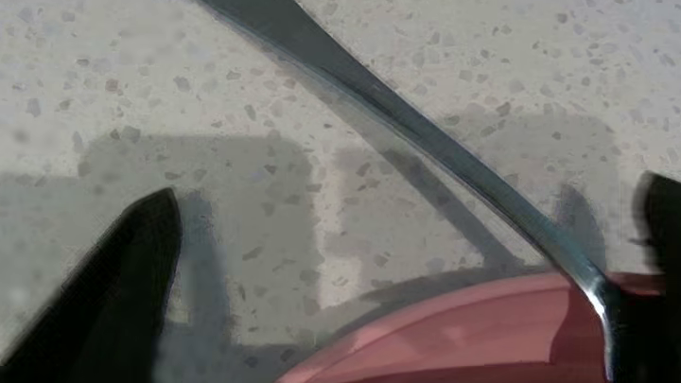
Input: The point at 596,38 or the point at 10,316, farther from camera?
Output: the point at 596,38
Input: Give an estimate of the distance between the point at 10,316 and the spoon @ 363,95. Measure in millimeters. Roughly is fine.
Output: 88 mm
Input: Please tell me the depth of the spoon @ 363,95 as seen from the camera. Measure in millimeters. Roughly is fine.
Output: 146 mm
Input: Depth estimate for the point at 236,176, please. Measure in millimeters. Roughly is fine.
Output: 136 mm
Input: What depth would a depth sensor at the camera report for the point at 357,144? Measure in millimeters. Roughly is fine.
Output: 141 mm
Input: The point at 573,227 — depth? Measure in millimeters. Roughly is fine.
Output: 139 mm
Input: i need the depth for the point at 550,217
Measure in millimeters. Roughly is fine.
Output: 139 mm
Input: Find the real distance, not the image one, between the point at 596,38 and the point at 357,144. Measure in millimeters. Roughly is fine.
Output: 71 mm
